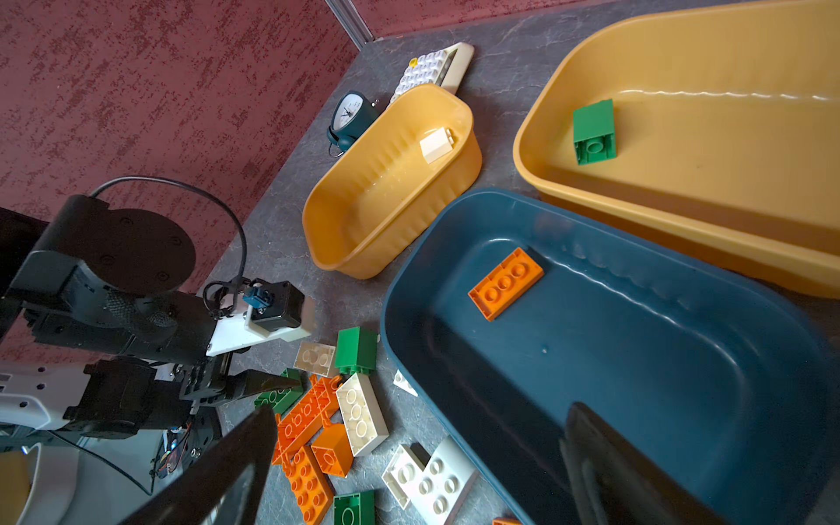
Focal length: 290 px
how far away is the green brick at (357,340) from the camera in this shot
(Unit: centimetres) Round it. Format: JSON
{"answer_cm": 32}
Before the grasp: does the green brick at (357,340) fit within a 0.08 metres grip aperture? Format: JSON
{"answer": true}
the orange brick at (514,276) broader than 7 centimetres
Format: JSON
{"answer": false}
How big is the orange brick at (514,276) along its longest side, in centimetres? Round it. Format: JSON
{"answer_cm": 6}
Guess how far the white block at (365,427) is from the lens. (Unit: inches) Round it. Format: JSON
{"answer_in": 11}
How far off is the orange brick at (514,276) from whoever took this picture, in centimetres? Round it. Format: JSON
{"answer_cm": 27}
